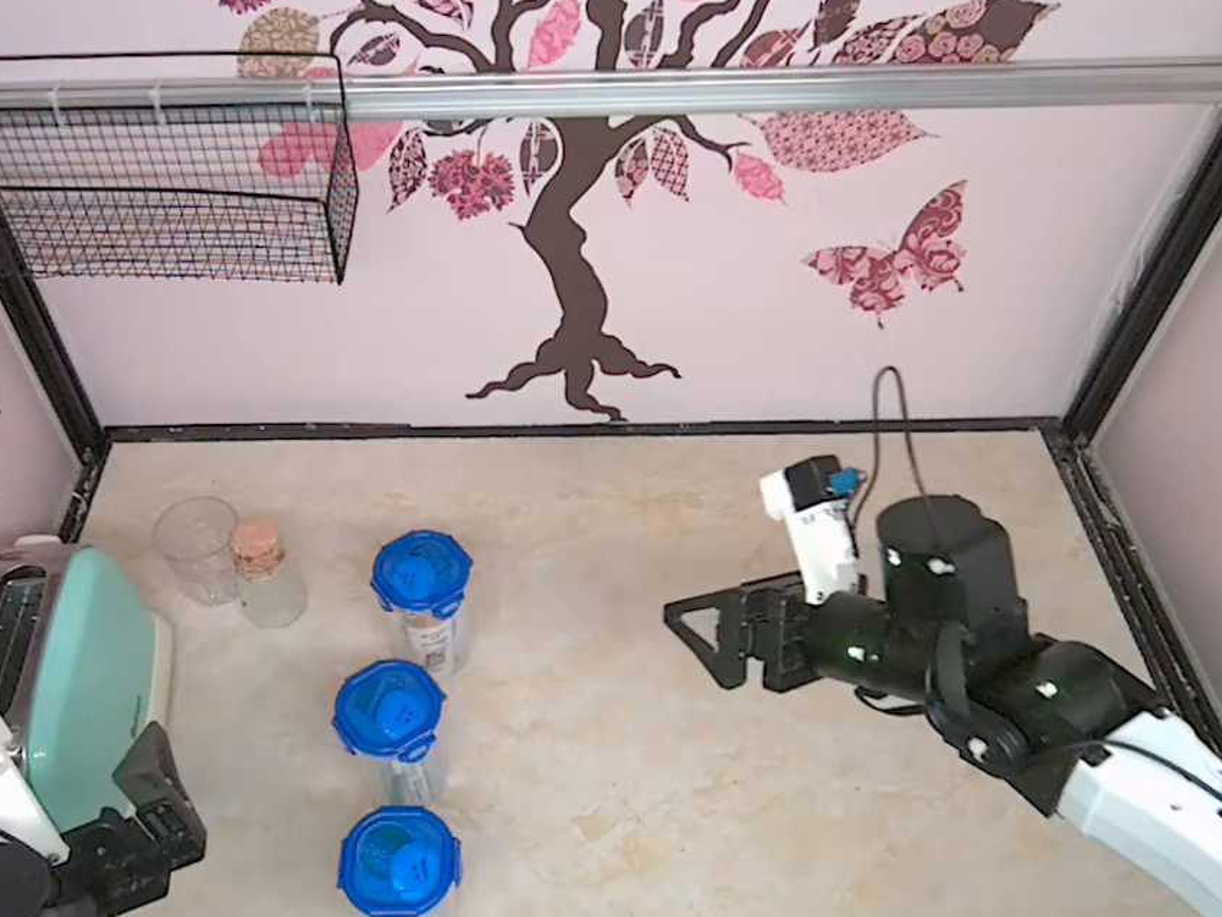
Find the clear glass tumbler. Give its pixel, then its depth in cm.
(196, 535), 108.8 cm
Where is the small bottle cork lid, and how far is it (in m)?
(258, 548), 0.993 m
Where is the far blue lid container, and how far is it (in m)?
(425, 578), 0.927 m
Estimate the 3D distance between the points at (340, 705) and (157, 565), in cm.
30.1
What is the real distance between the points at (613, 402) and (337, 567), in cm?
38.7
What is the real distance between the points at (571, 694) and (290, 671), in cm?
27.9
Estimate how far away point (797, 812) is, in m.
0.941
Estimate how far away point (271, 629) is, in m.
1.063
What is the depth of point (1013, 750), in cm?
53.6
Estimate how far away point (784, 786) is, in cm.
95.6
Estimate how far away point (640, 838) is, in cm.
92.2
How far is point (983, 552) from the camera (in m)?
0.559
